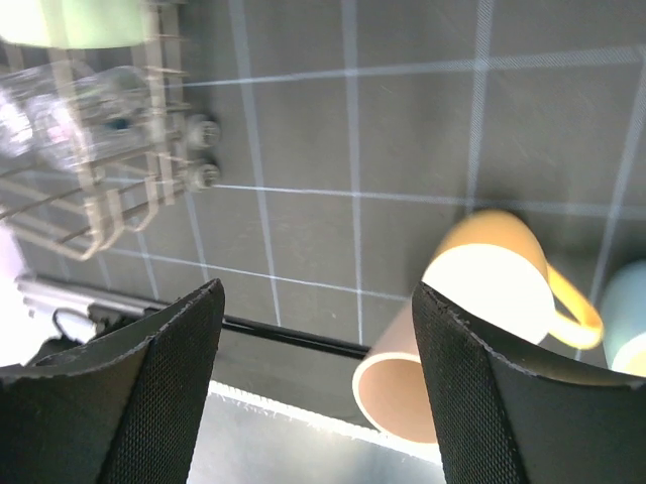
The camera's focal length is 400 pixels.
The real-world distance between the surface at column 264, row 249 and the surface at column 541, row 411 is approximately 409 mm.
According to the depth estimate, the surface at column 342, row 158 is 373 mm from the camera.
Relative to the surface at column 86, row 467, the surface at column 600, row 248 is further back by 242 mm.
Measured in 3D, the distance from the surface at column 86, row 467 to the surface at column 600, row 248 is 358 mm.
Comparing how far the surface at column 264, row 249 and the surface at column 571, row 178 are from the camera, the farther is the surface at column 264, row 249.
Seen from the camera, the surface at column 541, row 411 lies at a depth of 62 mm.
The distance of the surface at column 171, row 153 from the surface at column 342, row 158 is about 169 mm.
